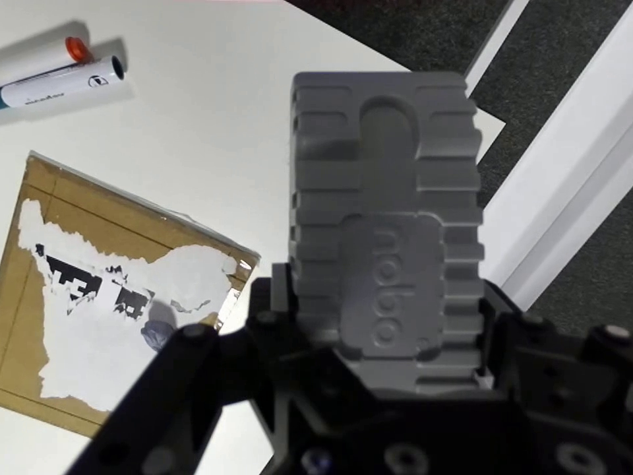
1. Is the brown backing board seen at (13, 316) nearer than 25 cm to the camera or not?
No
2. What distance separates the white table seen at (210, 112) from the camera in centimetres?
35.6 cm
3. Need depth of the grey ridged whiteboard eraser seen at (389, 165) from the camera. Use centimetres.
14.1 cm
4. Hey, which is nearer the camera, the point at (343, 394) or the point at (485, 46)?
The point at (343, 394)
